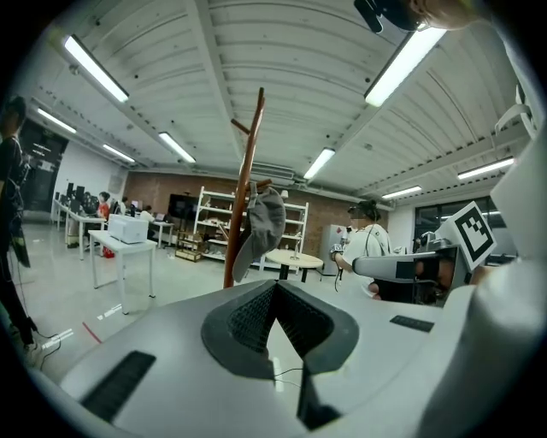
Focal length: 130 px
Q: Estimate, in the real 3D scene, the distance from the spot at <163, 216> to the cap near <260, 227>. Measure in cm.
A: 465.9
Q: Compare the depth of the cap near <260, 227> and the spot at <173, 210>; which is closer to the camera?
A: cap near <260, 227>
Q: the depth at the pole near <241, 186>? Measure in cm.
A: 37.9
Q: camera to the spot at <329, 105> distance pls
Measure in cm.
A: 130.7
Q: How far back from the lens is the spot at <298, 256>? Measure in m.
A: 2.174
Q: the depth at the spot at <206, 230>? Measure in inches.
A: 134.7
